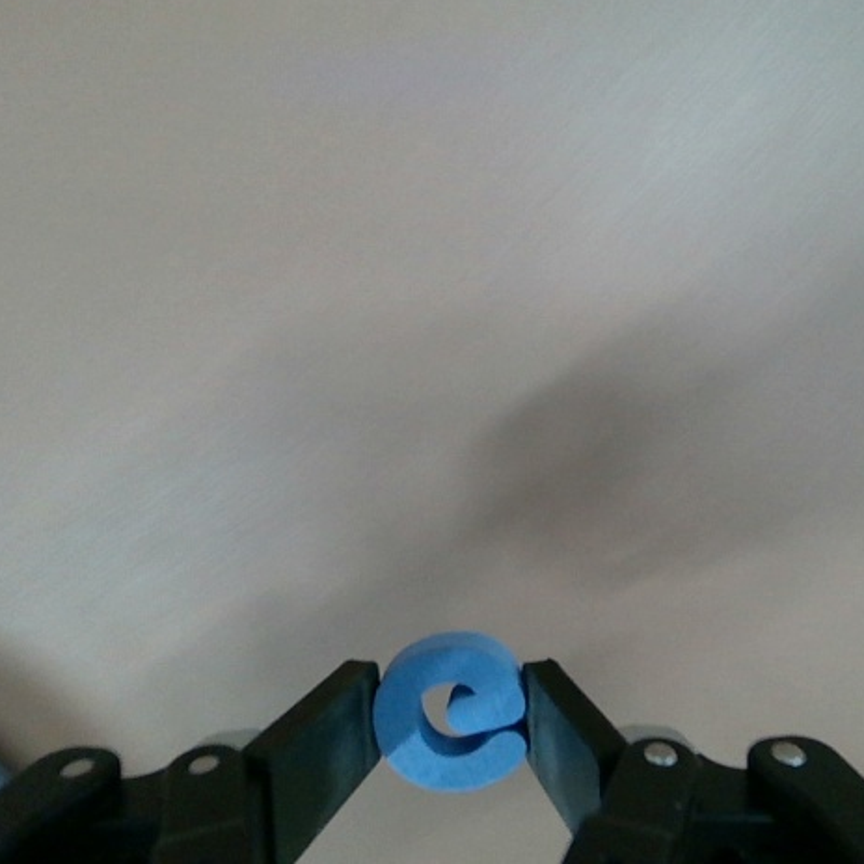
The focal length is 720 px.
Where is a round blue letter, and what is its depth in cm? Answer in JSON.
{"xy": [451, 712], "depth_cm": 14.7}
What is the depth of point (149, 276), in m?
0.200
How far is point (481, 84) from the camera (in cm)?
18.4
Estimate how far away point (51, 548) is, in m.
0.218
